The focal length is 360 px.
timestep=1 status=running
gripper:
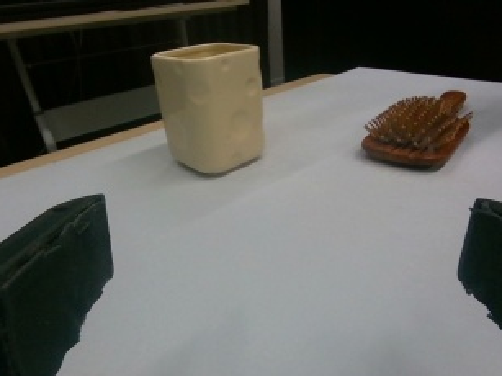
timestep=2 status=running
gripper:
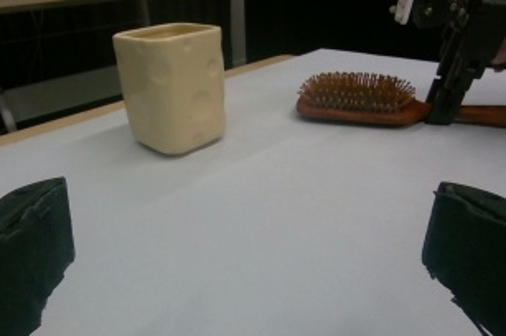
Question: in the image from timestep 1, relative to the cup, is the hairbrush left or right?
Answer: right

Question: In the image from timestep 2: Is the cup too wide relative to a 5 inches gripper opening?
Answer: no

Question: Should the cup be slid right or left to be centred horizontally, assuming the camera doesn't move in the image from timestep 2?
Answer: right

